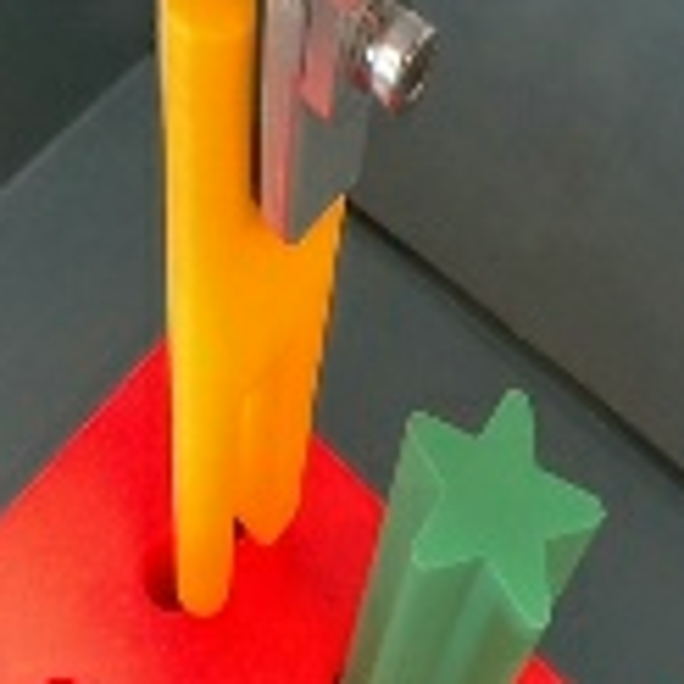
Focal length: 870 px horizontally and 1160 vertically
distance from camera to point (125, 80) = 412 mm
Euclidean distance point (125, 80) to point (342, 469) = 215 mm
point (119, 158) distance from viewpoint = 388 mm
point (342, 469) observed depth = 273 mm
